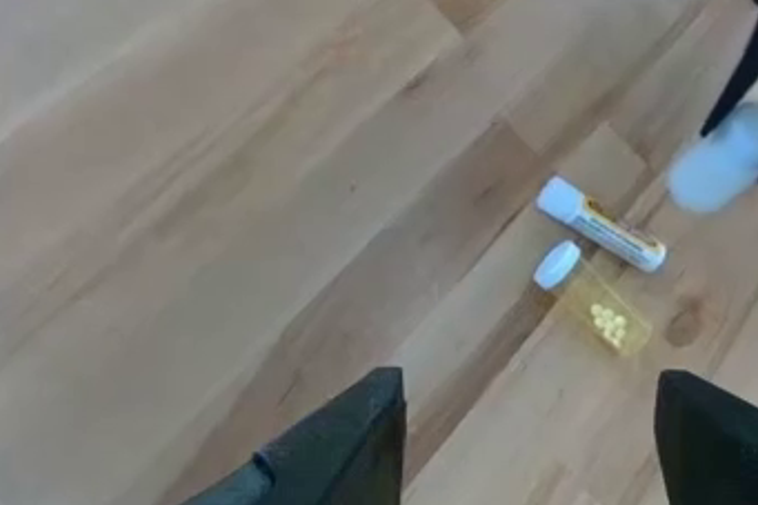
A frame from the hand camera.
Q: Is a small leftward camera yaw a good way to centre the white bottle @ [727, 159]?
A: no
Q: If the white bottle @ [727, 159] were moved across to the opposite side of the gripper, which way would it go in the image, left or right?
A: left
